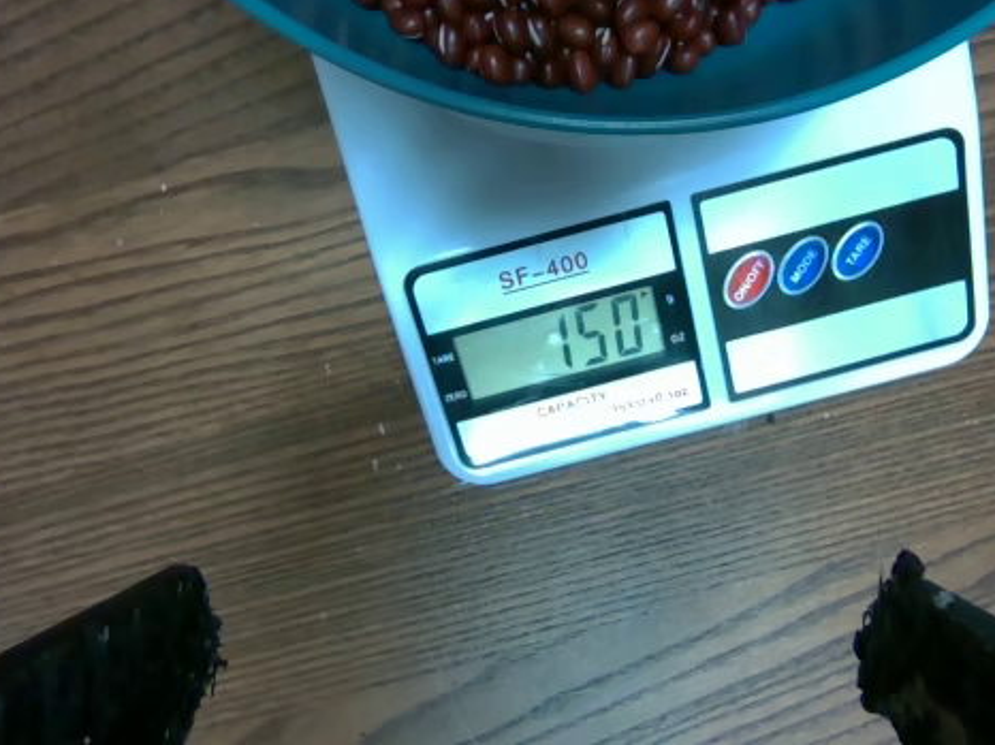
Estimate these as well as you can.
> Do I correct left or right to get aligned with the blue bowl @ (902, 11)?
right
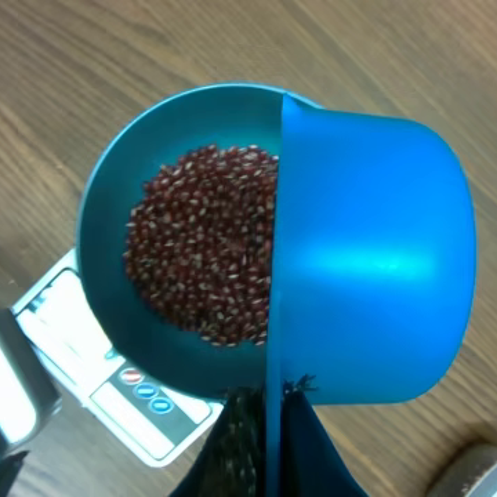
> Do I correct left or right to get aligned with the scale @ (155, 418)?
left
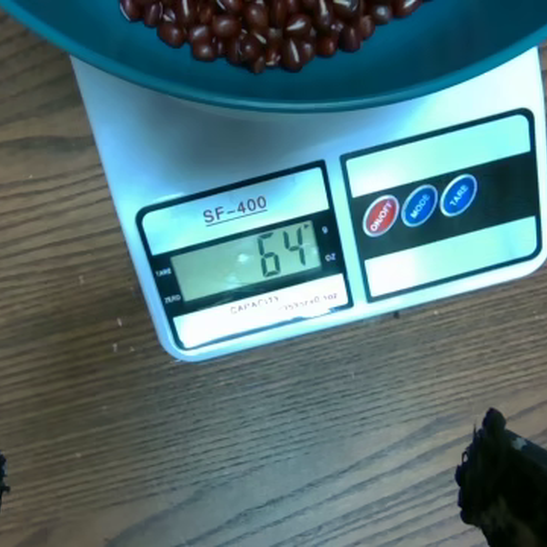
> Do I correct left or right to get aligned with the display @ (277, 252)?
right
